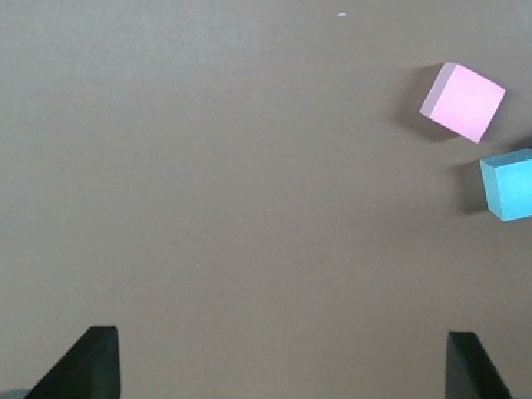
**Question:** what sideways direction should the pink block located at (462, 101) move in to be centred in the image horizontally?
[1] left
[2] right
**Answer:** 1

**Question:** Hey, quick question: would the pink block located at (462, 101) be narrow enough for the gripper if the fingers open to 31 mm?
[1] Yes
[2] No
**Answer:** 2

